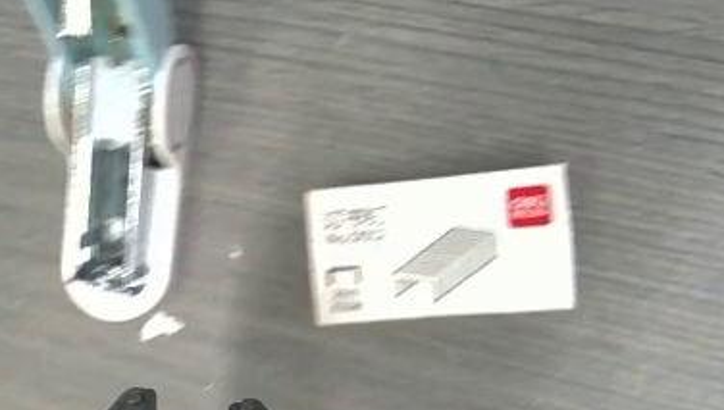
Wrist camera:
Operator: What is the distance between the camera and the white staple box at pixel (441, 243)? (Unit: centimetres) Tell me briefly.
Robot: Roughly 18.2 centimetres from the viewpoint.
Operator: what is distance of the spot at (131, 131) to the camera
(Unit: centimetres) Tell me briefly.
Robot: Roughly 18.2 centimetres.
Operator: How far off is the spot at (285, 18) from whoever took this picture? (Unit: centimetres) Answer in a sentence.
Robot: The spot at (285, 18) sits about 20.1 centimetres away.
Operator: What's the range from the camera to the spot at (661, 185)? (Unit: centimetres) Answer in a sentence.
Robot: It's roughly 19.6 centimetres from the lens.
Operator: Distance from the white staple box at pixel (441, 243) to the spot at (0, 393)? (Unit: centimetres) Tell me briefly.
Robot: roughly 12.2 centimetres
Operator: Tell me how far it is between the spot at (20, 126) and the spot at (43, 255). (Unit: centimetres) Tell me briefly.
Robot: About 3.3 centimetres, straight-line.
